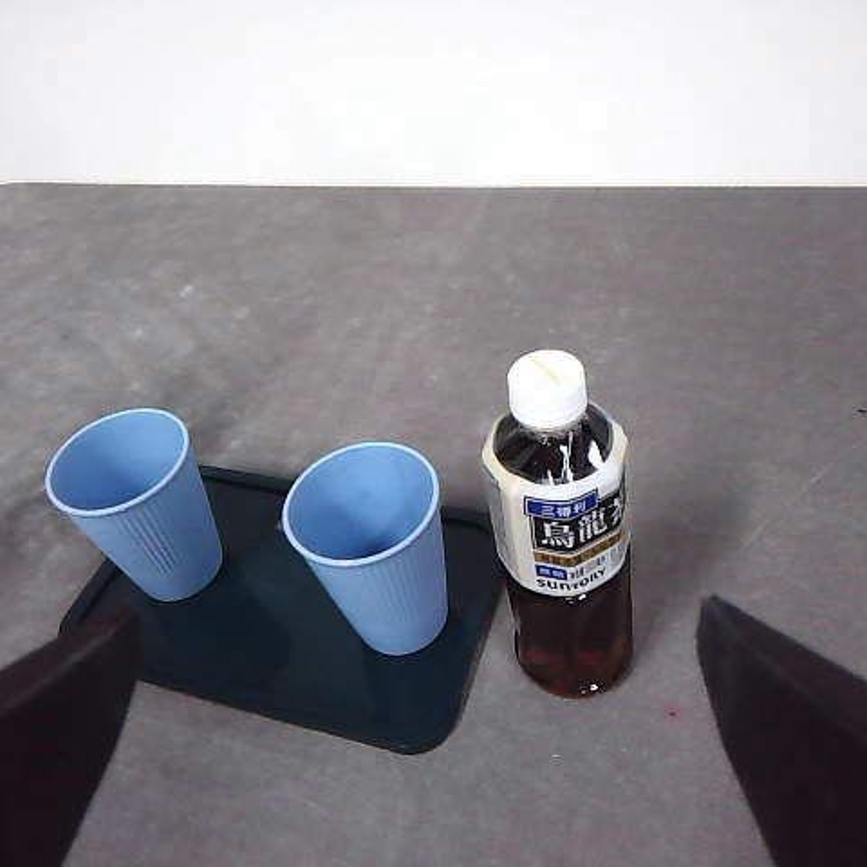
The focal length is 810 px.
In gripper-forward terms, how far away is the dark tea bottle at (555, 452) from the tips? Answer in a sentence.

Counting only the direction the gripper points, the dark tea bottle is ahead of the jaw tips by 19.7 centimeters.

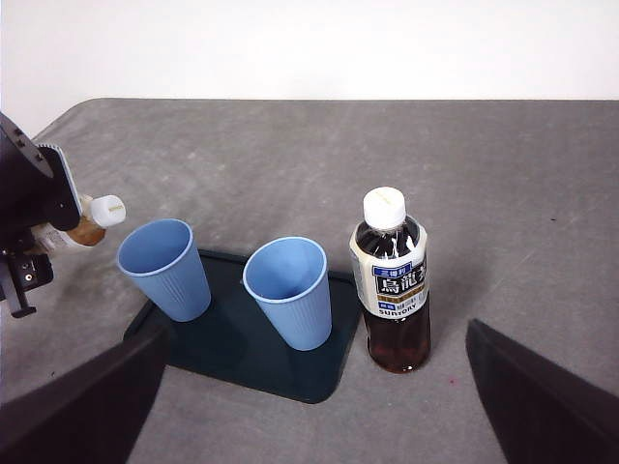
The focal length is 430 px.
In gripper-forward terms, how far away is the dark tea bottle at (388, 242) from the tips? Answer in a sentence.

Counting only the direction the gripper points, the dark tea bottle is ahead of the jaw tips by 19.7 centimeters.

